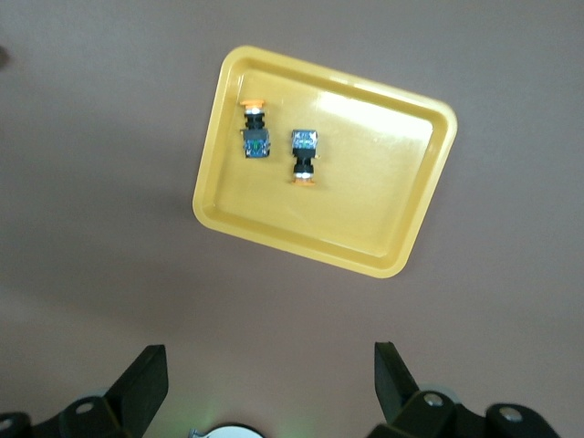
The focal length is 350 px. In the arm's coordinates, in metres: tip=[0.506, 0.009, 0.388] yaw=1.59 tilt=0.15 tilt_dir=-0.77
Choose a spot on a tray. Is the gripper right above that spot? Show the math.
Tray: pixel (365, 202)
Going straight down, the gripper lands at: (311, 203)
Gap right in the image ≈ 0.082 m
Gap up in the image ≈ 0.003 m
Image right, in the arm's axes = (cos(yaw), sin(yaw)) = (cos(1.59), sin(1.59)) = (-0.019, 1.000)
Image up, in the arm's axes = (-sin(yaw), cos(yaw)) = (-1.000, -0.019)
Move = gap right × image right + gap up × image up = 0.082 × (-0.019, 1.000) + 0.003 × (-1.000, -0.019) = (-0.005, 0.082) m
Goal = tip + move = (0.506, 0.009) + (-0.005, 0.082) = (0.501, 0.091) m
Length of the move = √((-0.005)² + 0.082²) = 0.082 m
Lined up (within 0.02 m)? 0.082 ≥ 0.02, so no
